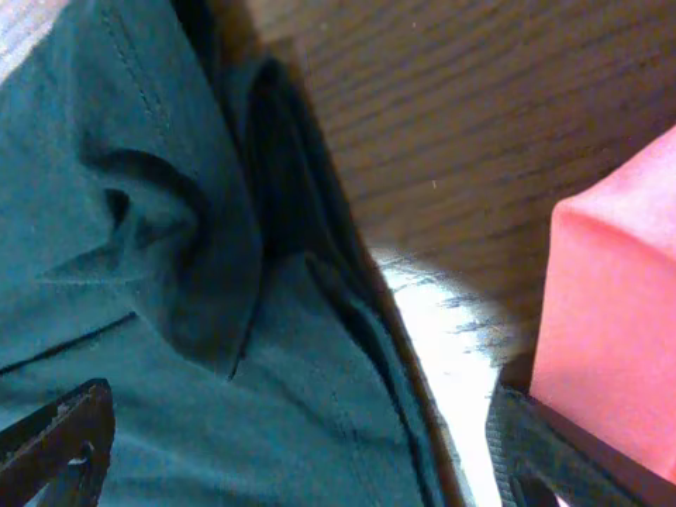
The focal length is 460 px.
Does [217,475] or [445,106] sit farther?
[217,475]

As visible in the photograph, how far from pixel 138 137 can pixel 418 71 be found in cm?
6.2

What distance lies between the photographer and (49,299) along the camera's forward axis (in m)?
0.134

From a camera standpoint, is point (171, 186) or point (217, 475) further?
point (217, 475)

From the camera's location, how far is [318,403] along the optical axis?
0.112 m

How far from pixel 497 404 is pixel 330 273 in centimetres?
4.5

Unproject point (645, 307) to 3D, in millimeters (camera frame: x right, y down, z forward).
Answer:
(47, 8, 74)

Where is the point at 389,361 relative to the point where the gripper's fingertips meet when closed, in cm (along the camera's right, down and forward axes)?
(2.0, -1.0, 1.0)

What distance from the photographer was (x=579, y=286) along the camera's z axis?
77mm

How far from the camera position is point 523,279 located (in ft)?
0.300

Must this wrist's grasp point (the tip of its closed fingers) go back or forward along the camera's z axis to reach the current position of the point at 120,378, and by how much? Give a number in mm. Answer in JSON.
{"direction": "forward", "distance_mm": 39}

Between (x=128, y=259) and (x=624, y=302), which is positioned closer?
(x=624, y=302)

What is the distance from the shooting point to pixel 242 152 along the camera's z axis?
0.101 metres

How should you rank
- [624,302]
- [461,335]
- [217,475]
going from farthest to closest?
[217,475], [461,335], [624,302]

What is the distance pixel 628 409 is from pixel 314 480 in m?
0.074

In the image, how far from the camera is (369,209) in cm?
9.8

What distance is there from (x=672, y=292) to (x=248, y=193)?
0.259ft

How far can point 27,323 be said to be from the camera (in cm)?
14.0

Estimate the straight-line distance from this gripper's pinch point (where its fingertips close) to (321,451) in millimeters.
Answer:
26

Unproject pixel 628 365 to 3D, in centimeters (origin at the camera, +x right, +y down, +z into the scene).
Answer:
(4.8, 1.8, 7.9)

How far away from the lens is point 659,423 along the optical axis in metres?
0.081

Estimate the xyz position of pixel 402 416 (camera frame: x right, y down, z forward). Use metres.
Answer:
(0.014, 0.037, 0.107)

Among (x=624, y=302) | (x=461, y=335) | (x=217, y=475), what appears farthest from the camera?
(x=217, y=475)

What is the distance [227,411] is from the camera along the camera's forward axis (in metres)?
0.123

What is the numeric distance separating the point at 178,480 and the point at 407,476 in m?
0.072

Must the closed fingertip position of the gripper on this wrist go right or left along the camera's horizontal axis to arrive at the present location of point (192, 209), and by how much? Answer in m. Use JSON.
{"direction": "left", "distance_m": 0.026}

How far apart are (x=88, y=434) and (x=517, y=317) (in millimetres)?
88
